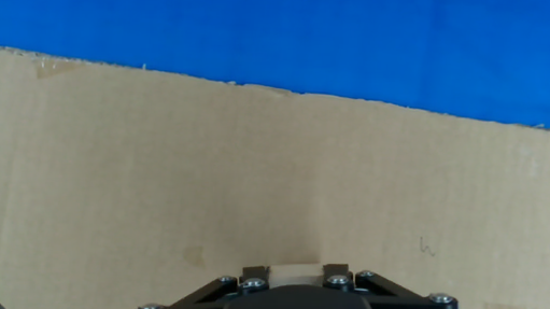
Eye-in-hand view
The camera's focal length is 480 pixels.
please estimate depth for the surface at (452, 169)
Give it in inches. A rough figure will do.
11 inches
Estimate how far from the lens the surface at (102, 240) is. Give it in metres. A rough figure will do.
0.29 metres
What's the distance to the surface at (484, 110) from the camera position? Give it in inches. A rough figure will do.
12 inches
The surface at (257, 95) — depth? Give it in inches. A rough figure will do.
12 inches
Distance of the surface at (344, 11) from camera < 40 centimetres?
yes
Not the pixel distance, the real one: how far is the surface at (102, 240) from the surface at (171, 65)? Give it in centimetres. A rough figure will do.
11 centimetres
